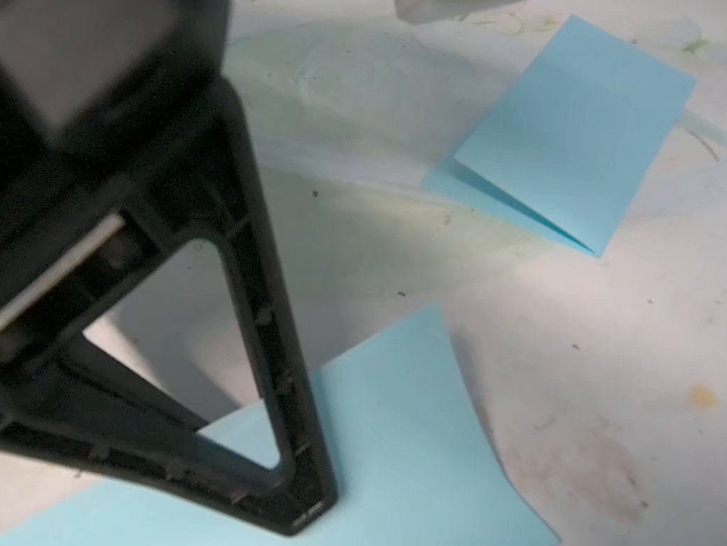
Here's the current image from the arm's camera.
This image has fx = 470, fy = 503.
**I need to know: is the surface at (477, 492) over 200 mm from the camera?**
no

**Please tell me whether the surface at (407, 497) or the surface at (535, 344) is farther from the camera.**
The surface at (535, 344) sits farther back.

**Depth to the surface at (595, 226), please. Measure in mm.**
Roughly 176 mm.

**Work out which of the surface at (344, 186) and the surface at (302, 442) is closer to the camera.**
the surface at (302, 442)

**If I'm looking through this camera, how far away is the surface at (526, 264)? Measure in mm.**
Depth: 165 mm.

